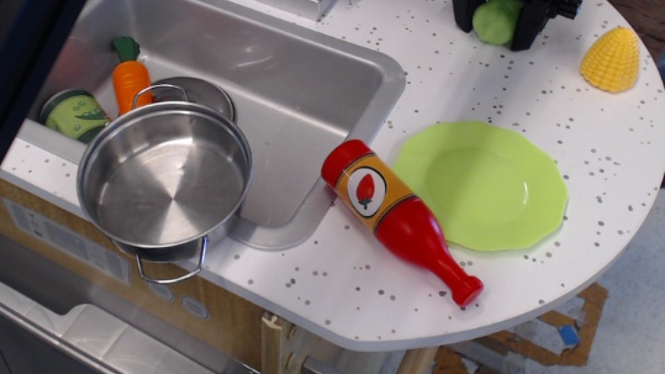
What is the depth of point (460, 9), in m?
0.53
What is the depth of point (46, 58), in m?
0.19
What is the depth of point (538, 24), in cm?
49.8
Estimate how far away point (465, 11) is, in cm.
53.1
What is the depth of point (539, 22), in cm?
49.7
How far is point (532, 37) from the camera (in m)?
0.51
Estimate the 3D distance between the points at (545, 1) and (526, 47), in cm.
4.3
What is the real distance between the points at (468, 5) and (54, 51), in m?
0.39
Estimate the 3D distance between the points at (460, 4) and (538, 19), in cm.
5.6
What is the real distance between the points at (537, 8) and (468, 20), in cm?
6.4
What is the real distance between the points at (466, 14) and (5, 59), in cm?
41.4
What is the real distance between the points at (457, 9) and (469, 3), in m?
0.01
